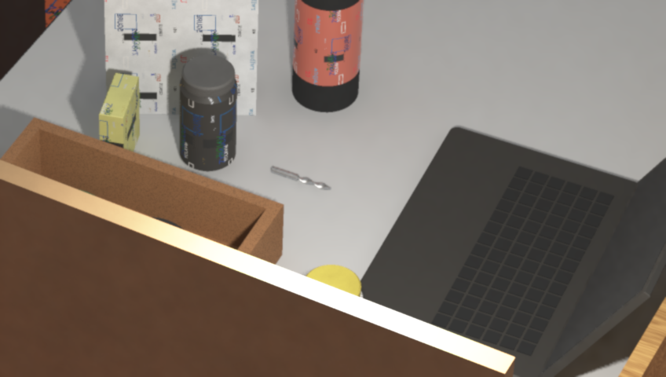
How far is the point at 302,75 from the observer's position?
3390mm

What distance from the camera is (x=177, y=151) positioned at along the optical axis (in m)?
3.36

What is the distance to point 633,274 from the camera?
3.05 metres

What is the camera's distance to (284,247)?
3257 millimetres

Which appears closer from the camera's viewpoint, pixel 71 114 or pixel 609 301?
pixel 609 301

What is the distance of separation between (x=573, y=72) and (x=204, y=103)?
470 mm

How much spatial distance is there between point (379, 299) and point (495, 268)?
0.13 m

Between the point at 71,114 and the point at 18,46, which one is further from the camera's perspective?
the point at 18,46

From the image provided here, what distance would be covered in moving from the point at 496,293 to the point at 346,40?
34.9 cm

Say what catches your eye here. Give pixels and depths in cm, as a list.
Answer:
- box (121, 112): 327.2 cm

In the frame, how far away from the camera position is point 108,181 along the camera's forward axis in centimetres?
327.3

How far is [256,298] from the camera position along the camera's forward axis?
249.1 cm

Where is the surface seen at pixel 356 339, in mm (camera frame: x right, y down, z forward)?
(19, 123, 2465)

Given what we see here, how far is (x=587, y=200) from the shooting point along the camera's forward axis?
3.31m

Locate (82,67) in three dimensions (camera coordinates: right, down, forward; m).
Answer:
(-0.285, -0.138, 3.456)

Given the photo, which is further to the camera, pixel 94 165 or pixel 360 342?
pixel 94 165

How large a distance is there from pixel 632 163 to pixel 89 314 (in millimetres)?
946

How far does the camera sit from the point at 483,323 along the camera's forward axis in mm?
3166
